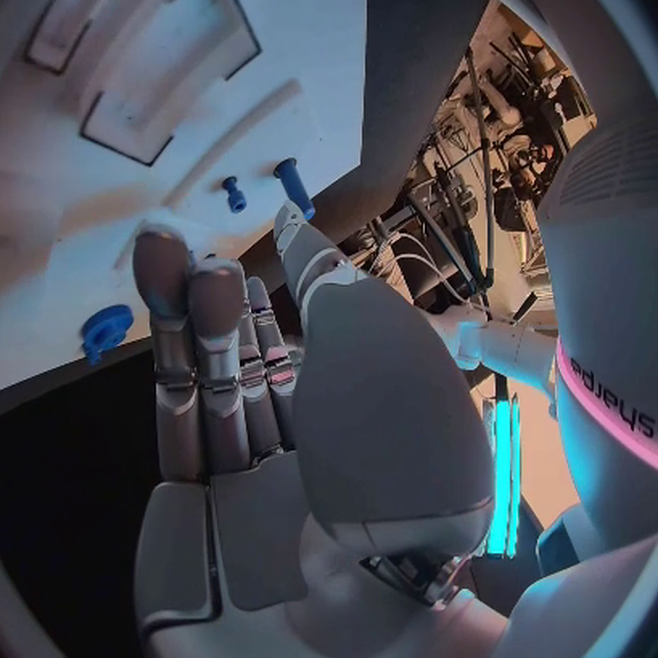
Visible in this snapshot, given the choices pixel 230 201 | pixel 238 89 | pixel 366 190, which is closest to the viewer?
pixel 238 89

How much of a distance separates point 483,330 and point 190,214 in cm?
54.1

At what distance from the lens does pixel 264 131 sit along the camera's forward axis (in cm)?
11.6

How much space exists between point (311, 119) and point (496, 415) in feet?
2.460

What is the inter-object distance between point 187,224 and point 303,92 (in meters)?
0.122

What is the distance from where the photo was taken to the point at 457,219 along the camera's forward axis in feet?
2.013

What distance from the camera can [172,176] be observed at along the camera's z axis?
4.03 inches

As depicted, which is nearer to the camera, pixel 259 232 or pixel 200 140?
pixel 200 140

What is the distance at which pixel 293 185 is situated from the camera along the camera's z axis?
158mm

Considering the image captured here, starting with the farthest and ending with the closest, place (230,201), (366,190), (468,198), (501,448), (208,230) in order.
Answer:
(468,198), (501,448), (366,190), (208,230), (230,201)

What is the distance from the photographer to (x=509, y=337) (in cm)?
36.2

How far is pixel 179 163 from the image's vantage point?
98 mm

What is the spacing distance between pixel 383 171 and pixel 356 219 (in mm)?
192

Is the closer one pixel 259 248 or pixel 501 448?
pixel 259 248

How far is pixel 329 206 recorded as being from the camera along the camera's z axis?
1.106 ft

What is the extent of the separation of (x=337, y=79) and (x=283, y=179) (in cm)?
7.6

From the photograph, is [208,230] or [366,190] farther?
[366,190]

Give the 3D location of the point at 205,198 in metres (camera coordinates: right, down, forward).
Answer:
(-0.094, -0.079, 0.135)

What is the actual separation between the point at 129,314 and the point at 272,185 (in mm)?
192

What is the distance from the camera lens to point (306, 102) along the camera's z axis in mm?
117

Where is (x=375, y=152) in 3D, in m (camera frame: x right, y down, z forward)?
(0.064, -0.189, 0.247)

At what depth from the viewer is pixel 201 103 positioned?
0.243 ft

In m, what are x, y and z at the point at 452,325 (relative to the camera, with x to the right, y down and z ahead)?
(0.281, -0.004, 0.443)
